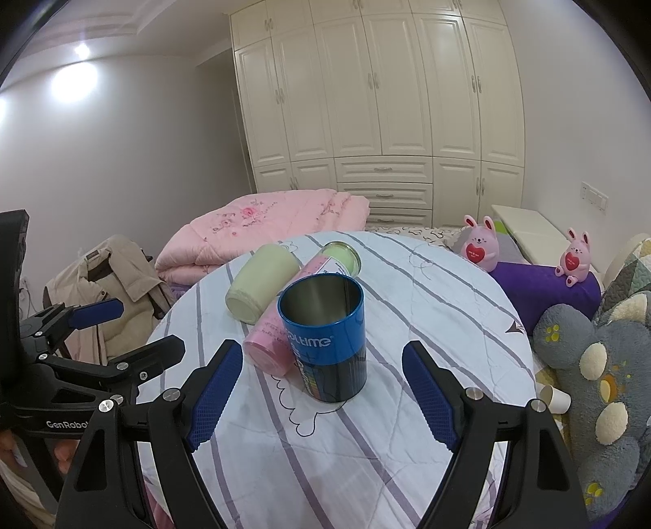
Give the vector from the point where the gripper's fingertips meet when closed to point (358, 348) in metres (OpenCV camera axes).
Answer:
(0.028, 0.017, 0.060)

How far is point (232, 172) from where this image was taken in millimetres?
3290

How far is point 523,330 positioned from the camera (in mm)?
248

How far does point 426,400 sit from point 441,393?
0.012 metres

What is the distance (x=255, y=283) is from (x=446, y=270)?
0.980 feet

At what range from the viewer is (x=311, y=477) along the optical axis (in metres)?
0.158

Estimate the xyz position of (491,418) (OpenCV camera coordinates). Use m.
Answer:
(0.054, 0.044, 0.057)

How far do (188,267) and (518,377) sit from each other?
4.091 ft

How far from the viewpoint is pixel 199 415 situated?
0.067 metres

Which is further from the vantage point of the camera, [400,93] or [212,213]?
[400,93]

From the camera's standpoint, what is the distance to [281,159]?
2.046m

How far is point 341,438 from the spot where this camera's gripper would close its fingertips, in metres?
0.120

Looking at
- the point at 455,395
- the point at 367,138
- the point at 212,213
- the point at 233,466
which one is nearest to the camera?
the point at 455,395

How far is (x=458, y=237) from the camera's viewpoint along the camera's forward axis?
3.943ft

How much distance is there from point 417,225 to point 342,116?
42.63 inches

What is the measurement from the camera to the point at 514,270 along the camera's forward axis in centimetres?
56.1

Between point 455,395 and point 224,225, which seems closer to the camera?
point 455,395

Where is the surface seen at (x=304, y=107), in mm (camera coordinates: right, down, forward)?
(-135, -1407, 1715)

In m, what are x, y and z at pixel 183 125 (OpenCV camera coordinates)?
(-1.612, -1.803, 2.210)

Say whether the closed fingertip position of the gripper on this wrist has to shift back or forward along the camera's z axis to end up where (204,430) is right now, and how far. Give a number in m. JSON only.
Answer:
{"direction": "back", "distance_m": 0.061}

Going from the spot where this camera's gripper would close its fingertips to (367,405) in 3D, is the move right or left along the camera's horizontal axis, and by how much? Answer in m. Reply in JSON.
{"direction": "right", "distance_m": 0.043}

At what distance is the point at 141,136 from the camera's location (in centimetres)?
173.3

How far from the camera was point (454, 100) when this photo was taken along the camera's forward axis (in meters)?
1.303

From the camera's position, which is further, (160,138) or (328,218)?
(160,138)

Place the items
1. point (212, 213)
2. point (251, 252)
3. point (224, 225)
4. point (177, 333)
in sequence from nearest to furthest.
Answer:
point (177, 333), point (251, 252), point (224, 225), point (212, 213)

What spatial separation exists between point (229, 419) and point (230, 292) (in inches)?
6.53

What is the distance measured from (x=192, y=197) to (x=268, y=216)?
1981 millimetres
